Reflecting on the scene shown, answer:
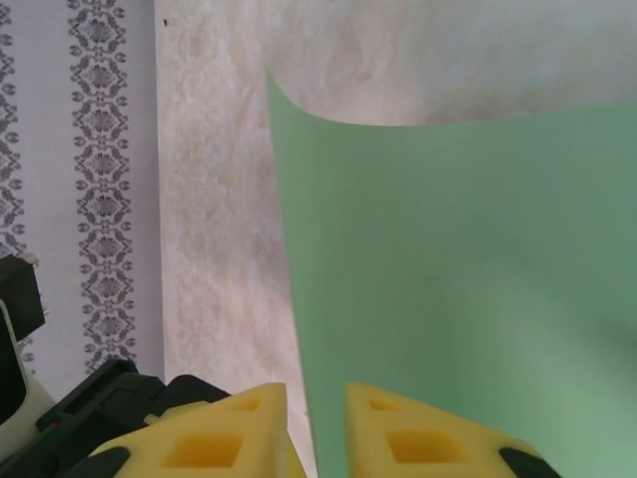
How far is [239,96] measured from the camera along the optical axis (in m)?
0.30

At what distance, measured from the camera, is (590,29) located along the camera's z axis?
10.1 centimetres

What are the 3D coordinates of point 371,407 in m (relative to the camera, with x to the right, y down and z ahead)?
(0.010, 0.031, 0.077)

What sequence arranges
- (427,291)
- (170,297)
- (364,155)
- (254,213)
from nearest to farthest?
(427,291) < (364,155) < (254,213) < (170,297)

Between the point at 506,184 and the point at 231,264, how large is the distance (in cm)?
24.9

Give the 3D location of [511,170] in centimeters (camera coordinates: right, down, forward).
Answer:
(5.3, -1.9, 11.8)

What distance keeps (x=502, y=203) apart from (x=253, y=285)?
206 mm

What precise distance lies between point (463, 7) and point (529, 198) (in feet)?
0.21

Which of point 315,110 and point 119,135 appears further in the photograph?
point 119,135

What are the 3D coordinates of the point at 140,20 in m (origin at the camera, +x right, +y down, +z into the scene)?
(-0.245, -0.302, 0.582)

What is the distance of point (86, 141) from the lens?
572 mm

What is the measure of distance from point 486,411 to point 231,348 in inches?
9.80

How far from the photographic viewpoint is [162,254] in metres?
0.58

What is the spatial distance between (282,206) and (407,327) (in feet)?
0.39

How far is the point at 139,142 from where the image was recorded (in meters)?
0.60

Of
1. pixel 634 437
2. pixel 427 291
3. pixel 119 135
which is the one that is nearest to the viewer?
pixel 634 437

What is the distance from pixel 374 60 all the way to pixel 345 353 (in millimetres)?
128

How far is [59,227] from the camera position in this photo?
569 mm

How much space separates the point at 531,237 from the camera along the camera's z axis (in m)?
0.11

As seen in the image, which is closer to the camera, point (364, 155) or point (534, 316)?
point (534, 316)

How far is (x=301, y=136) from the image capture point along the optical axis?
0.23m

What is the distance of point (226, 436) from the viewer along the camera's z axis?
7.0 cm

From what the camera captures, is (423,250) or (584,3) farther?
(423,250)
